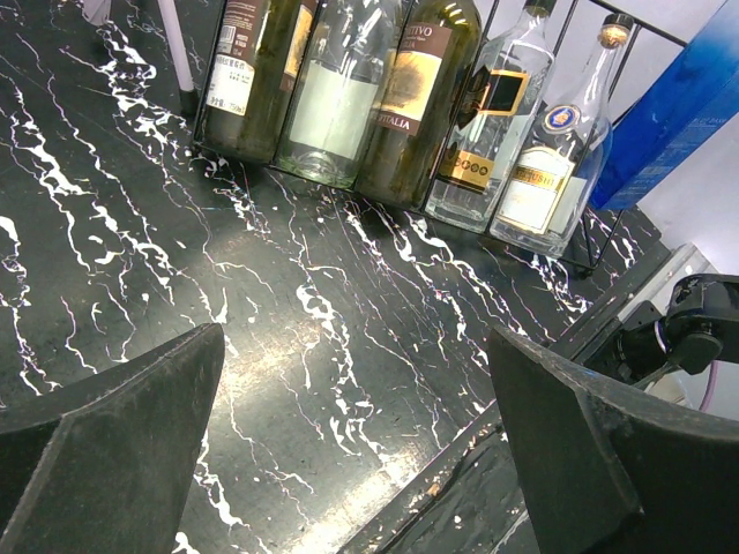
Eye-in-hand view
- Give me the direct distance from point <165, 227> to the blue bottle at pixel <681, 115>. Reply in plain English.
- Roughly 50.6 centimeters in a straight line.
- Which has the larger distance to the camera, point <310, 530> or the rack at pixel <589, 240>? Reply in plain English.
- The rack at pixel <589, 240>, I'd say.
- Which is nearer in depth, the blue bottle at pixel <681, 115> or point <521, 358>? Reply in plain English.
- Should be point <521, 358>.
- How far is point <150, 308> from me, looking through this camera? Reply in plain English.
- I'd say 37.8 centimeters.
